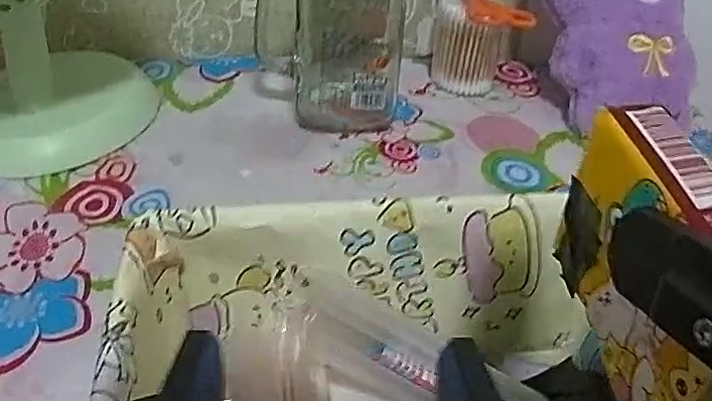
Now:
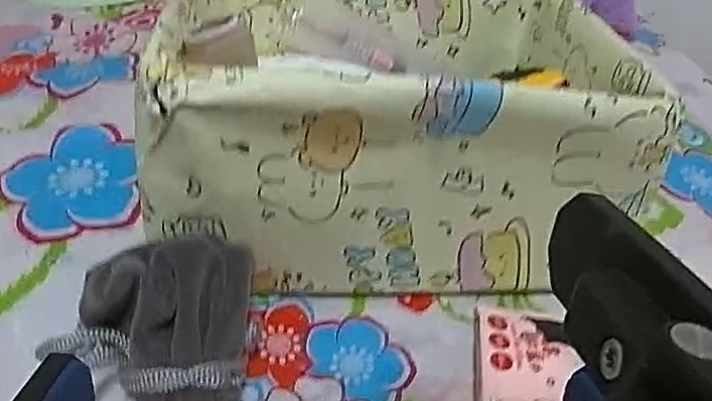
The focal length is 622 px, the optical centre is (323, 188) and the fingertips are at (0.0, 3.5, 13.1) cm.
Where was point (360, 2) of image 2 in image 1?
[384, 276]
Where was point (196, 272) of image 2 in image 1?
out of view
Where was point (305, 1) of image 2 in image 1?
[304, 280]
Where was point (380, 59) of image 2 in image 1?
[427, 381]
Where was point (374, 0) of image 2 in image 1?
[405, 269]
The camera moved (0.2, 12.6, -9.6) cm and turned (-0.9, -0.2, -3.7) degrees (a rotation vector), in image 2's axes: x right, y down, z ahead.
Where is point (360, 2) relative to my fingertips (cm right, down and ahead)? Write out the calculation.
In image 1: (384, 276)
Lens distortion: small
Corrected for the turn = (384, 276) rotated by (0.9, 0.2, 3.7) degrees = (381, 270)
Parallax in y = 270 - 2 = 268 px
Pixels from centre = 270 - 188 = 82 px
Depth = (focal length * move down - pixels from centre * move ahead) / parallax = (622 * 12.6 - 82 * (-9.6)) / 268 = (7837.2 - (-787.2)) / 268 = 8624.4 / 268 = 32.2 cm
Right of the camera ≈ 1.9 cm
Down from the camera ≈ -10.0 cm
From the fingertips = (right, down, depth) - fingertips = (1.9, -10.0, 32.2) - (0.0, 3.5, 13.1) = (1.9, -13.5, 19.1) cm
Between the fingers? no
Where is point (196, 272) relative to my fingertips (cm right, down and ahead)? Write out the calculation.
In image 1: out of view, so can't triangulate
Estimated depth ≈ 18.2 cm
Right of the camera = (x - centre x) * depth / focal length = (196 - 323) * 18.2 / 622 = -3.7 cm
Down from the camera = (y - centre y) * depth / focal length = (272 - 188) * 18.2 / 622 = 2.5 cm
From the fingertips = (right, down, depth) - fingertips = (-3.7, 2.5, 18.2) - (0.0, 3.5, 13.1) = (-3.7, -1.0, 5.1) cm
Between the fingers? no
